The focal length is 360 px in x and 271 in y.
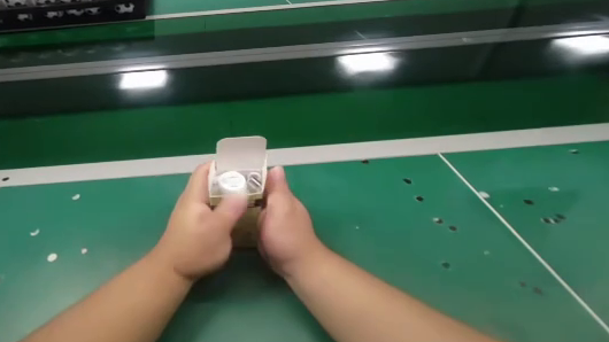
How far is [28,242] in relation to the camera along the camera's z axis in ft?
1.359

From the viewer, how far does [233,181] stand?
365 millimetres

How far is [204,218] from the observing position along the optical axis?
0.334 meters

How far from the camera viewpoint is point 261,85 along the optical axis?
5.278 feet

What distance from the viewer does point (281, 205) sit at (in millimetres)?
362

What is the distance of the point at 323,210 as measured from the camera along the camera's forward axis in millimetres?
505

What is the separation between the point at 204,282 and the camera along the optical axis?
42.1 cm

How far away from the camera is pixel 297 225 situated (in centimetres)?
36.4

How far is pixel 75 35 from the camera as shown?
3.164 ft
